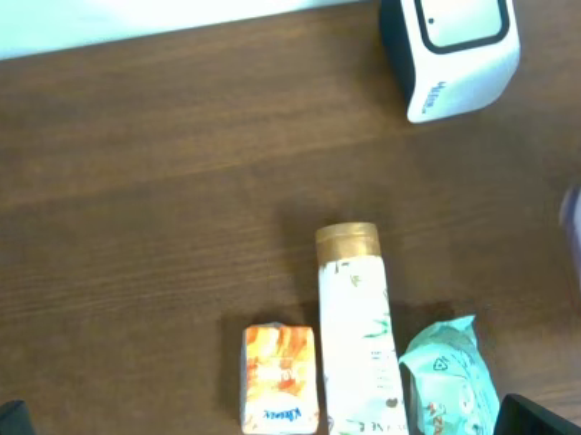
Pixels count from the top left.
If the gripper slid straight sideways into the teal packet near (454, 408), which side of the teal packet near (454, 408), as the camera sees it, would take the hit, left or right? Left.
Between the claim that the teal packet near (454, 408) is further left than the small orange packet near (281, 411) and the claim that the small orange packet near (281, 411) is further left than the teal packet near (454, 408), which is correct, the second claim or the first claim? The second claim.
